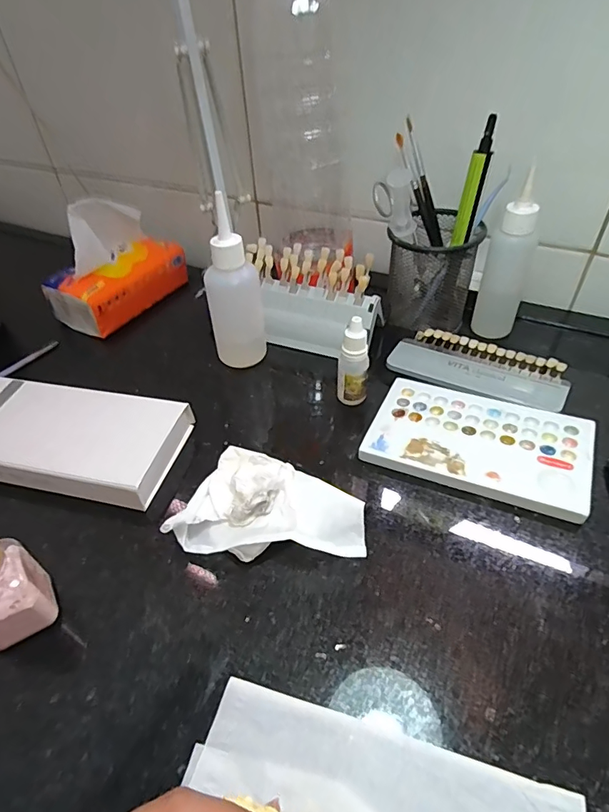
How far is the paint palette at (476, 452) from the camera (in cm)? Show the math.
Endpoints: (375, 416), (593, 475)
True span ≈ 17.1 cm
Span in pixels = √((593 − 375)² + (475 − 416)²) = 226 px
Focal length ≈ 470 px
Depth = focal length × true span / span in pixels = 470 × 17.1 / 226 = 35.6 cm
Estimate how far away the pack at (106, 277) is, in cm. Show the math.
Endpoints: (43, 283), (187, 282)
True span ≈ 19.2 cm
Span in pixels = √((187 − 43)² + (283 − 282)²) = 144 px
Depth = focal length × true span / span in pixels = 470 × 19.2 / 144 = 62.7 cm
